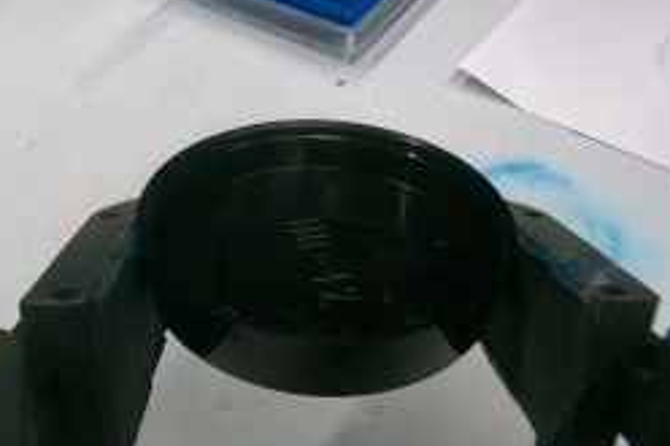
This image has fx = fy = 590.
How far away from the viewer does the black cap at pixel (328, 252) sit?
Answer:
95 mm.
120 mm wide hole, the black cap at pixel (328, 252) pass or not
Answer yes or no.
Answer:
Yes.
